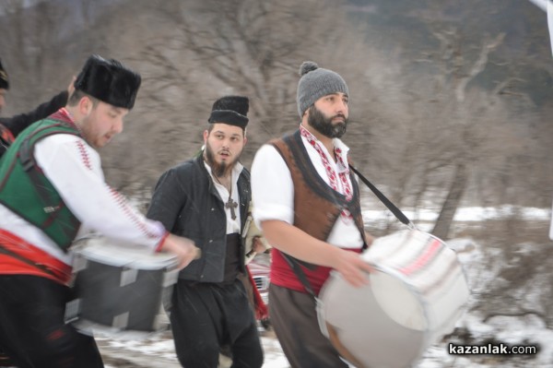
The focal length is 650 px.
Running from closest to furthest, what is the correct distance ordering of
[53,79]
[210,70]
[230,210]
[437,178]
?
[230,210], [437,178], [210,70], [53,79]

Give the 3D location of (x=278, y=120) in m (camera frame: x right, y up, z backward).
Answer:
(0.03, 0.87, -8.88)

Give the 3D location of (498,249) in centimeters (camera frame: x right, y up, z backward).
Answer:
(224, -66, -659)

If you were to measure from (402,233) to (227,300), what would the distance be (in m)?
1.33

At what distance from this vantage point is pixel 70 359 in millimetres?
2395

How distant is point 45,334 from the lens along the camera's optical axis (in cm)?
236

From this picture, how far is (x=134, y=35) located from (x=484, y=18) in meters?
5.38

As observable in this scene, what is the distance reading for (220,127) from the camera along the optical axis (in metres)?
3.96

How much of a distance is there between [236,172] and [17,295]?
1806mm

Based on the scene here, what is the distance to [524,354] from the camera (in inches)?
227

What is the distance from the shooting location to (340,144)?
3125 millimetres

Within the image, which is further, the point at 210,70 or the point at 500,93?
the point at 210,70

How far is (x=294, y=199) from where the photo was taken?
277 centimetres

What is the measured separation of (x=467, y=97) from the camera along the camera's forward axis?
8016 mm

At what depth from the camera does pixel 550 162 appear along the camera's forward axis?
710 centimetres

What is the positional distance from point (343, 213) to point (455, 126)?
544 centimetres

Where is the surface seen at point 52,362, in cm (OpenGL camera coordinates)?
(-81, -65, -237)

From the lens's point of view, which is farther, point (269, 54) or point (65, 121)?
point (269, 54)

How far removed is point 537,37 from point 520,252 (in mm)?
2989

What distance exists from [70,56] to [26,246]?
11035 millimetres

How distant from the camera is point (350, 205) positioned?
113 inches

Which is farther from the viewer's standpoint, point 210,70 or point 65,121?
point 210,70

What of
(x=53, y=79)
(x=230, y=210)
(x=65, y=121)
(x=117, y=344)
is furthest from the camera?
(x=53, y=79)
